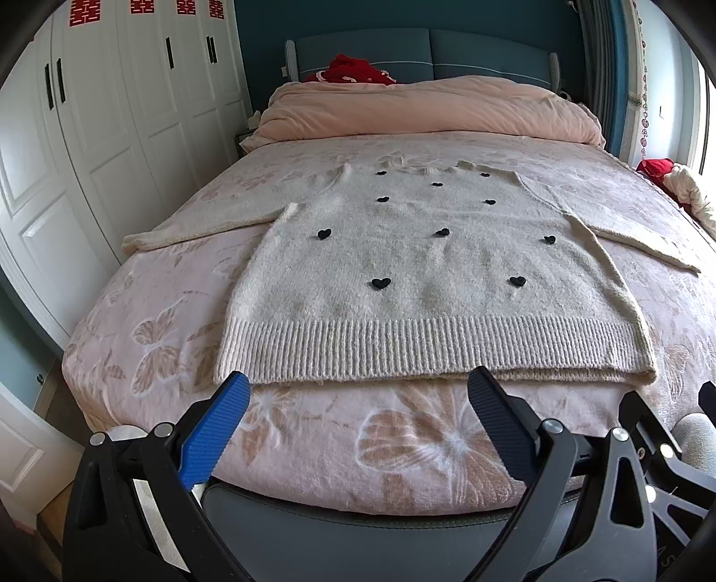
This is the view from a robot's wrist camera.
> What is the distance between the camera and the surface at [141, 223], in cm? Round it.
91 centimetres
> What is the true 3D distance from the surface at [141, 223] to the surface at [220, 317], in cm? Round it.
106 centimetres
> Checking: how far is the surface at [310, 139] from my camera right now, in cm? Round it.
89 centimetres
